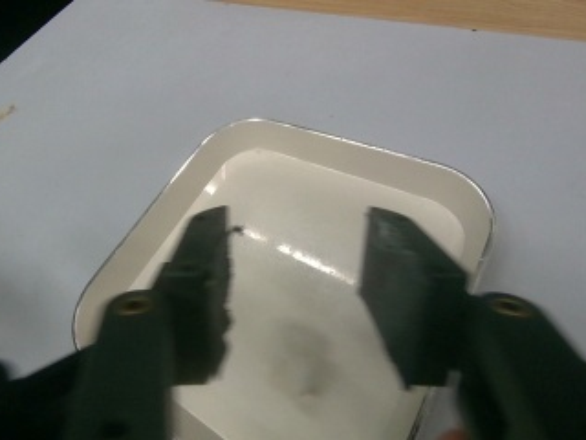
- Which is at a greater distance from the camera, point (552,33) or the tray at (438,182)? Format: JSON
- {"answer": "point (552,33)"}
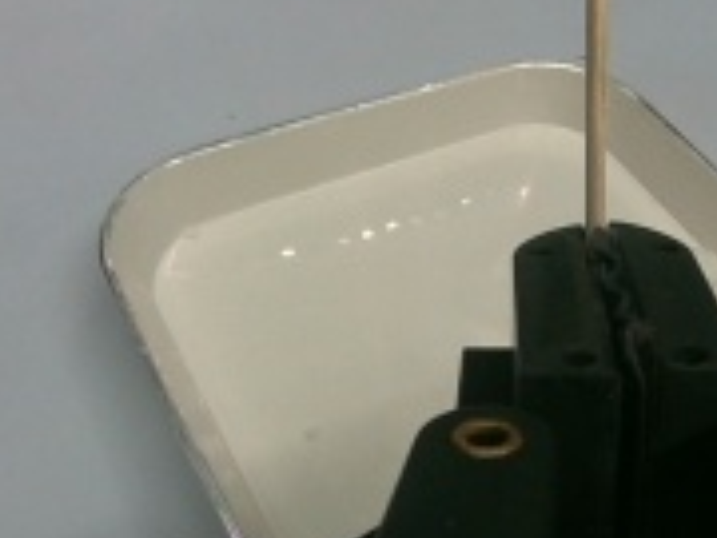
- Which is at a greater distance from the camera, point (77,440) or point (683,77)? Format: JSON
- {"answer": "point (683,77)"}
